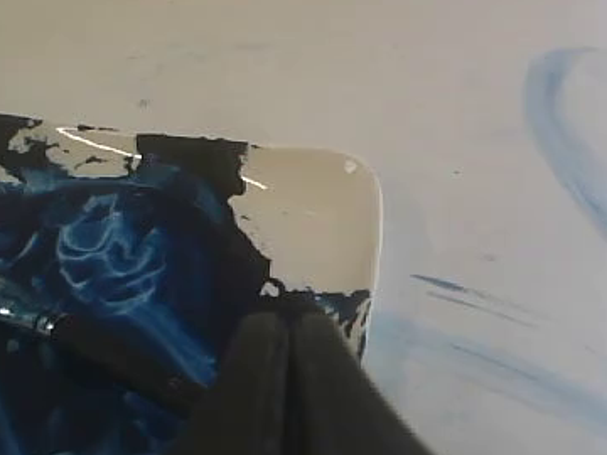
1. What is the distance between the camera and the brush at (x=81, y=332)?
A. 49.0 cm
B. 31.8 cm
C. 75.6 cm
B.
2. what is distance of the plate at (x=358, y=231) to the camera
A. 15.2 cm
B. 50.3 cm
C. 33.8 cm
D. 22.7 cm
C.
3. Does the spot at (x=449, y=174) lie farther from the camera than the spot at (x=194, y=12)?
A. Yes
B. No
B.
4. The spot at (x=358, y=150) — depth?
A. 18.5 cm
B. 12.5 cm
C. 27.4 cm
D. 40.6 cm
D.
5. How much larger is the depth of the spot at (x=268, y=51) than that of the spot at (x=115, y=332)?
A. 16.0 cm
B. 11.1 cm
A.
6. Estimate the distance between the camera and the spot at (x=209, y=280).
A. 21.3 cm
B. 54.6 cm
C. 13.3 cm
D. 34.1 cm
D.
